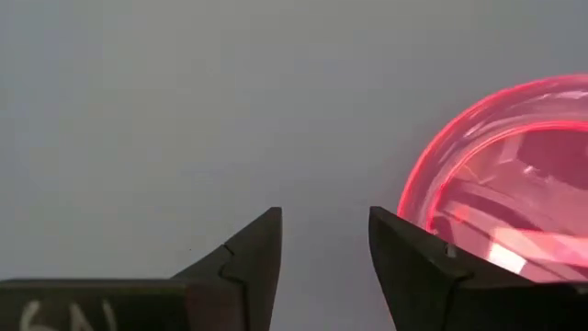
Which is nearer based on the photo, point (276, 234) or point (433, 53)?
point (276, 234)

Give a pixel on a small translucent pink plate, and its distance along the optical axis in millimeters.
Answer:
(514, 184), 133 millimeters

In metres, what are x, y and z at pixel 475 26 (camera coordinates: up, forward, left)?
(0.068, 0.142, -0.087)

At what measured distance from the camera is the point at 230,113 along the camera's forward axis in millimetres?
150

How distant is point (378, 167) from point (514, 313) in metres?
0.098

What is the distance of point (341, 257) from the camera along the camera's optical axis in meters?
0.138

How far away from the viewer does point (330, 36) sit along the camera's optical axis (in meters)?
0.148

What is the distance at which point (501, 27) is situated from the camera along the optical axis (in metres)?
0.141

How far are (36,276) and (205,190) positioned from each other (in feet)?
0.325

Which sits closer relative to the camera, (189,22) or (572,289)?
(572,289)

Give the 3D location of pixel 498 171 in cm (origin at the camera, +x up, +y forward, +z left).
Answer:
(-0.2, 13.4, -9.2)

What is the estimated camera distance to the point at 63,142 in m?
0.157

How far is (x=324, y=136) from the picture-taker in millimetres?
143

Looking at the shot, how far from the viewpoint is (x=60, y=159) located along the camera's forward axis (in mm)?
156

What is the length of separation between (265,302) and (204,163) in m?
0.088

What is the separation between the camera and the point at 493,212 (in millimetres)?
133

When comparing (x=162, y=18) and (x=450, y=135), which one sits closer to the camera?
(x=450, y=135)
